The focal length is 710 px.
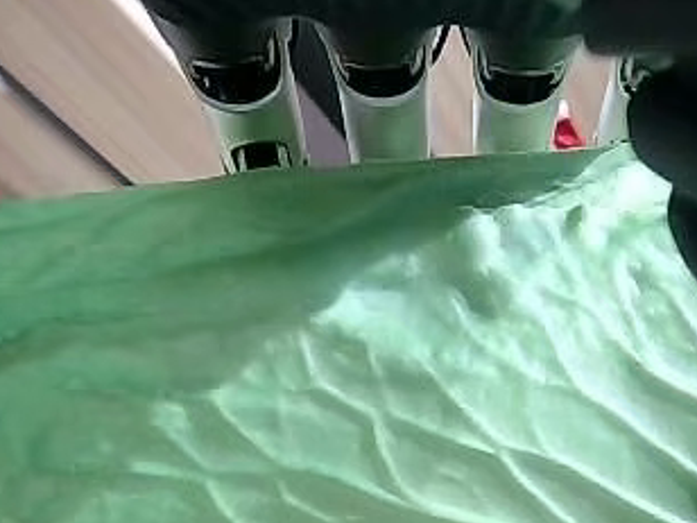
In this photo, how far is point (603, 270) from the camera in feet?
0.328

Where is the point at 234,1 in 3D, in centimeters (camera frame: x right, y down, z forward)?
(-1.2, -2.8, 8.8)

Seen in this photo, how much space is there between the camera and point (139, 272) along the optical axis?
0.346ft

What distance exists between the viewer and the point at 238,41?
0.111m

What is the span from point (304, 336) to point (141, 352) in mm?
22

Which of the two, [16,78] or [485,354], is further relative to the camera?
[16,78]

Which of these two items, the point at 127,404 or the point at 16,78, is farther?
the point at 16,78

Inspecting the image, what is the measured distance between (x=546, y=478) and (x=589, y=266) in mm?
31

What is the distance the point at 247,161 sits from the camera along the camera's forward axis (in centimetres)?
13.3

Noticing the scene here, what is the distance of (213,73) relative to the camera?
0.119 m

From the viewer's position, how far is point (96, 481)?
0.098 m

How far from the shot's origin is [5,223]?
115mm

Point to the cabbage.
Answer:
(236, 447)

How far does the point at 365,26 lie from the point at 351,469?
5.4 centimetres

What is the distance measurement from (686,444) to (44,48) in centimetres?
26.5

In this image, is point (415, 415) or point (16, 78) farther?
point (16, 78)

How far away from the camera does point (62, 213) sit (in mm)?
115

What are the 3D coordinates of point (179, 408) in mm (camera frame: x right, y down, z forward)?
(-23, 20, 98)
